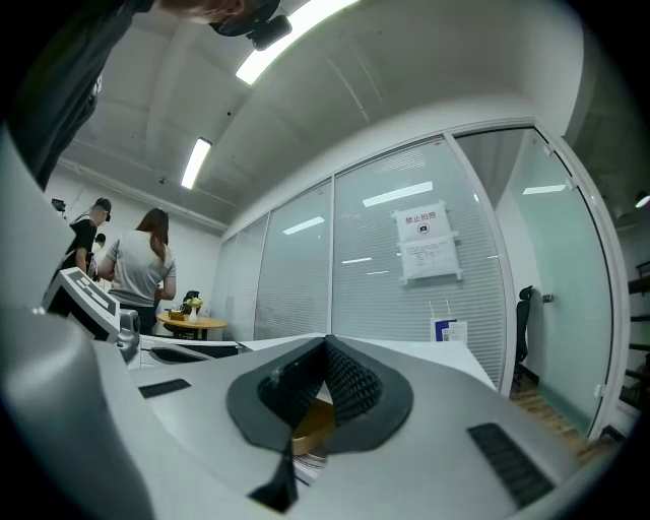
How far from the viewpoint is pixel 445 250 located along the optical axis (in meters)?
0.740

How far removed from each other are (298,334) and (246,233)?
1.958 m

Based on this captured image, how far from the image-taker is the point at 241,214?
2.797m

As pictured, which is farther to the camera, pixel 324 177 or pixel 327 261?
pixel 324 177

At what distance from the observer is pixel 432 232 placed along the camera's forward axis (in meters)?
0.804

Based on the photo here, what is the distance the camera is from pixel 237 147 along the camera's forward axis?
2114mm

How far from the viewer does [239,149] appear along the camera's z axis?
2151 millimetres

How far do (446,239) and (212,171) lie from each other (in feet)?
12.825

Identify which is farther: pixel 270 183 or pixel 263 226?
pixel 270 183

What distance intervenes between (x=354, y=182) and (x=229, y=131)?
2413mm

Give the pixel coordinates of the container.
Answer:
[310,427]

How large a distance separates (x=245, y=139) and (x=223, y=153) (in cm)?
57.0

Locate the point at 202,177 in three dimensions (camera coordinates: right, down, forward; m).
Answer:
(-2.705, -1.841, 2.563)

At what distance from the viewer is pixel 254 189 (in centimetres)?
272.0

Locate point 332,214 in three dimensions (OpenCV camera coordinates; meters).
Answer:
(0.053, -0.410, 1.314)

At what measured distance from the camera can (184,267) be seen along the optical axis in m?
2.669

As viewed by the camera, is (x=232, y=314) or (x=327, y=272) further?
(x=232, y=314)

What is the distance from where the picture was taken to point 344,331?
0.998 meters
